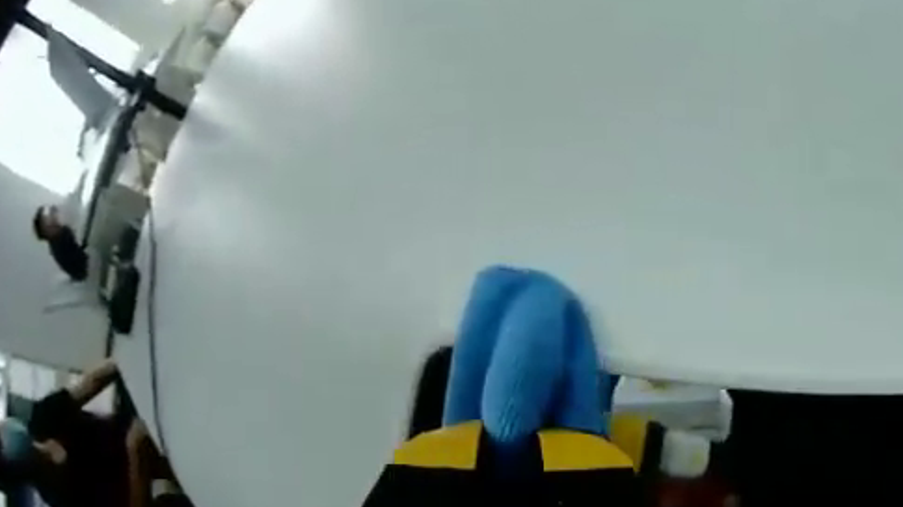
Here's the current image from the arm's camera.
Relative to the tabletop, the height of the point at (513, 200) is 0.0 cm.
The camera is 14.3 cm above the tabletop.
